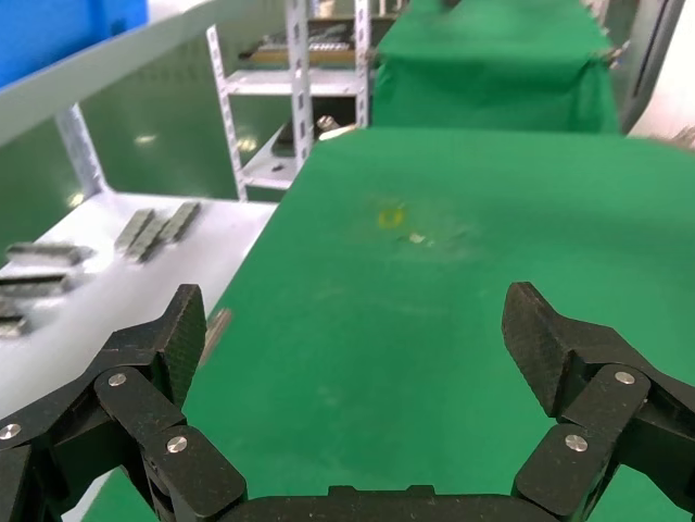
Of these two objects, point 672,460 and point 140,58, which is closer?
point 672,460

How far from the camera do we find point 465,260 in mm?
531

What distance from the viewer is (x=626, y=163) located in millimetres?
679

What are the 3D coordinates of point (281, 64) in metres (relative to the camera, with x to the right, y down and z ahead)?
(-0.187, -0.554, 1.329)

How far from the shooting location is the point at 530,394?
399 millimetres

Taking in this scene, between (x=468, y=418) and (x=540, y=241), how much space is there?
0.846 feet

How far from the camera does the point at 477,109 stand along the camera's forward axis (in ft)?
3.825

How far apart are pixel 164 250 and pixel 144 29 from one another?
43.8 cm

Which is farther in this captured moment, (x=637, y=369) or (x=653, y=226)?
(x=653, y=226)

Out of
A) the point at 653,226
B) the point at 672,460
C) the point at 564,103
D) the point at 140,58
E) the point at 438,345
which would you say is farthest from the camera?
the point at 564,103

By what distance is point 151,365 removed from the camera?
11.2cm

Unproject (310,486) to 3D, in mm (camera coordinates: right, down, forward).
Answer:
(-28, 164, 339)

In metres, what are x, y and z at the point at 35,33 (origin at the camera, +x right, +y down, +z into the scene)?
(-0.172, -0.126, 0.250)

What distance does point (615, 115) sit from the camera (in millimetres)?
1073

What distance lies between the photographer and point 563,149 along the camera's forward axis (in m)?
0.721

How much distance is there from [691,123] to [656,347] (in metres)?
1.367

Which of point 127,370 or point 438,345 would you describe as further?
point 438,345

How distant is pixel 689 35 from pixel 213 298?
1.493 metres

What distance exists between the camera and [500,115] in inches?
46.01

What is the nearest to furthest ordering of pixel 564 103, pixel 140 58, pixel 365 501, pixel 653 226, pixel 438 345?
pixel 365 501 → pixel 140 58 → pixel 438 345 → pixel 653 226 → pixel 564 103

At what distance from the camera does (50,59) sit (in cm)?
26.3

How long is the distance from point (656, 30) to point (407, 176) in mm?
1168
